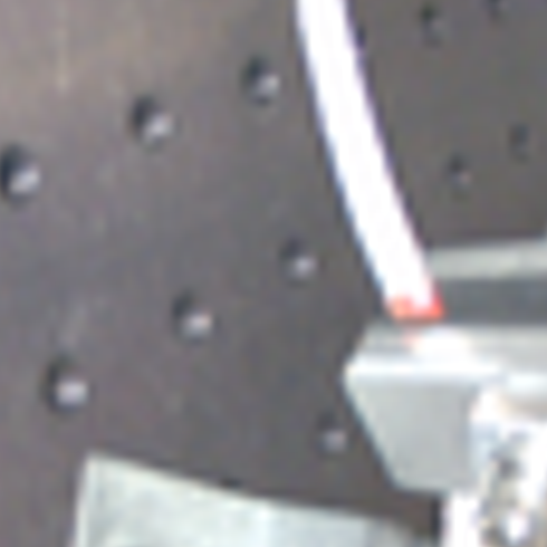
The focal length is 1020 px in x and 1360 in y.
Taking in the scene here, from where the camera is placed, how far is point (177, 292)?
16.0cm

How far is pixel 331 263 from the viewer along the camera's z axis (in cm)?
18.2

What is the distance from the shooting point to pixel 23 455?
0.141 meters

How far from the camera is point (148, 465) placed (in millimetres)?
155

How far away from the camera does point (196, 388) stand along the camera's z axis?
0.530 feet

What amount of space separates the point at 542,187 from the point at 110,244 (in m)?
0.115

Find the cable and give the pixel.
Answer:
(331, 91)

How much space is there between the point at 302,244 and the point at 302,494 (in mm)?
33

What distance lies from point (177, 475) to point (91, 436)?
0.017 metres

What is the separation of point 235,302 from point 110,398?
26mm

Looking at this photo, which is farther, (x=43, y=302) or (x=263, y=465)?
(x=263, y=465)

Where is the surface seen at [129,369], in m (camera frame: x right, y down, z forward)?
(-0.022, 0.011, 0.153)

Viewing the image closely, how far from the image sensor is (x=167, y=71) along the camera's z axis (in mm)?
160

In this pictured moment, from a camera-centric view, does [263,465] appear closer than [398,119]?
Yes

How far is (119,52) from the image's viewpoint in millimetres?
155

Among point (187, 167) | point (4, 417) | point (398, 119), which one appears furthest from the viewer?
point (398, 119)

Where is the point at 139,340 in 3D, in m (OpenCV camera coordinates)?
(-0.021, 0.008, 0.155)

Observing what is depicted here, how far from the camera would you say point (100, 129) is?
152 mm
